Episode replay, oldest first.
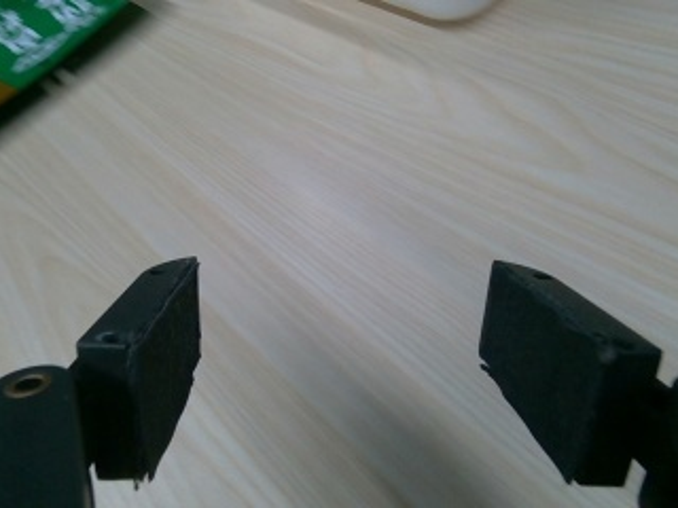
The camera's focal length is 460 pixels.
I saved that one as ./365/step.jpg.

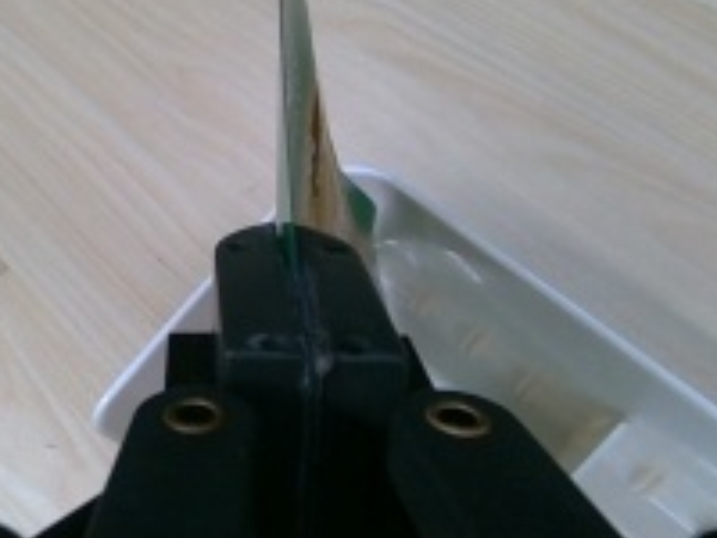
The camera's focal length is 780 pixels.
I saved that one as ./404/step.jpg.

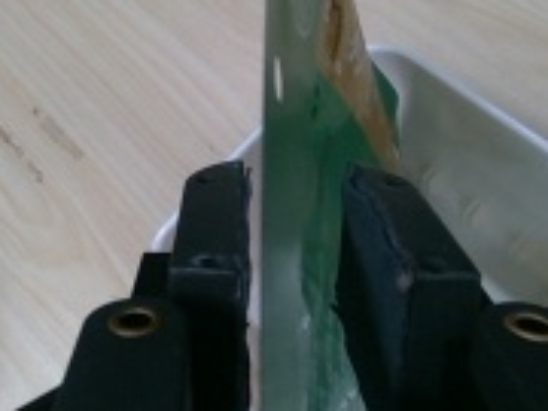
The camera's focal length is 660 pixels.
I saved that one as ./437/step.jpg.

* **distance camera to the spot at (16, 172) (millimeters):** 376
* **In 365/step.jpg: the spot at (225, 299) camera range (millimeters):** 166
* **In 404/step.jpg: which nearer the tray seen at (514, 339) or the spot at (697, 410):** spot at (697, 410)
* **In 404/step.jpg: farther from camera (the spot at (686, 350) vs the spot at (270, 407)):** spot at (686, 350)
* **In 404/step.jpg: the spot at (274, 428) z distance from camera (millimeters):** 81
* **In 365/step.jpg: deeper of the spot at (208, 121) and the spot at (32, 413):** spot at (208, 121)
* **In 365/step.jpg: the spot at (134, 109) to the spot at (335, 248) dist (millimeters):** 142
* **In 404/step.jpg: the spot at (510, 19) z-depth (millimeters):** 362
